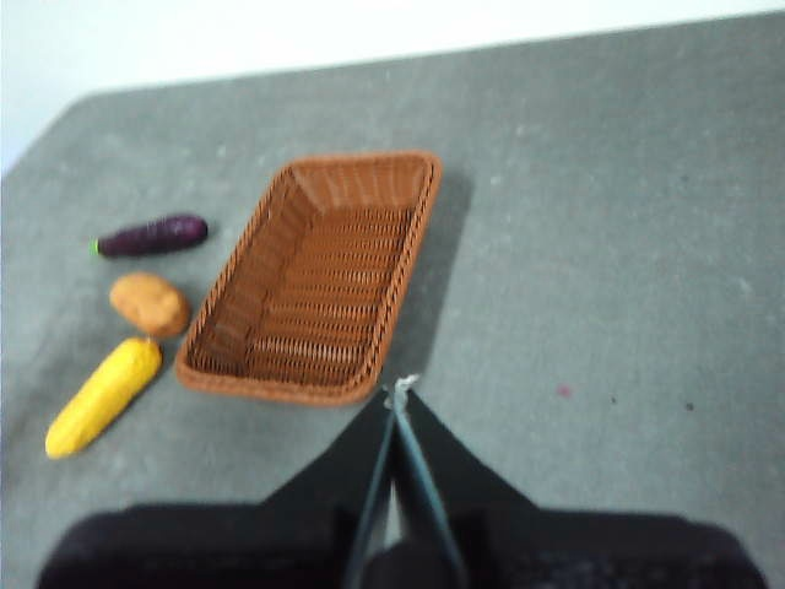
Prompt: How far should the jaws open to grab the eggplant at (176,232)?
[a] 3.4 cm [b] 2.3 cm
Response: [a]

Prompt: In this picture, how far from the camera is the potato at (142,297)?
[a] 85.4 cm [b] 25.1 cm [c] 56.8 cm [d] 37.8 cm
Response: [c]

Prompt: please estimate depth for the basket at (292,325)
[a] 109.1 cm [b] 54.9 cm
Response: [b]

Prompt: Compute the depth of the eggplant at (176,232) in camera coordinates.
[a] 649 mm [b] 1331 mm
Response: [a]

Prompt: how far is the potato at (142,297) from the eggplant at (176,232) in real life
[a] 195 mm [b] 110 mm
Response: [b]

